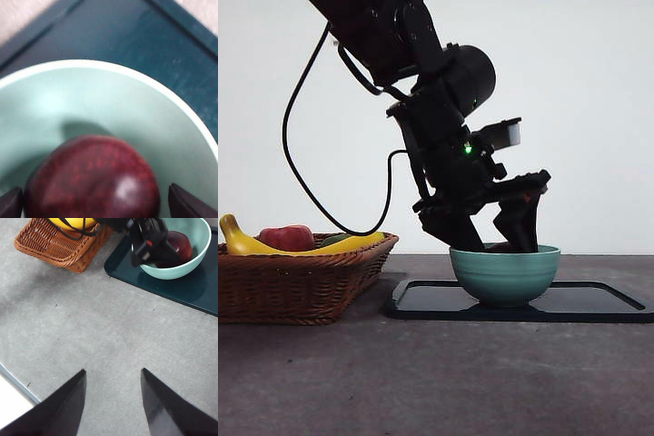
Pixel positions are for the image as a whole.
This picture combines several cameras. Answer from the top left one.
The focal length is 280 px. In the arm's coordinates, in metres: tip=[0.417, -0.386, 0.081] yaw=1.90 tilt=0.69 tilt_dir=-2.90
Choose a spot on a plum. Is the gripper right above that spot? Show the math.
Plum: pixel (92, 203)
Spot straight below the gripper: (99, 193)
Error right in the image ≈ -0.004 m
Error up in the image ≈ -0.006 m
Image right, in the arm's axes = (cos(yaw), sin(yaw)) = (cos(1.90), sin(1.90)) = (-0.323, 0.946)
Image up, in the arm's axes = (-sin(yaw), cos(yaw)) = (-0.946, -0.323)
Move = error right × image right + error up × image up = -0.004 × (-0.323, 0.946) + (-0.006) × (-0.946, -0.323) = (0.007, -0.002) m
Goal = tip + move = (0.417, -0.386) + (0.007, -0.002) = (0.424, -0.388) m
Distance to move = √(0.007² + (-0.002)²) = 0.007 m
Lined up (within 0.02 m)? 0.007 < 0.02, so yes
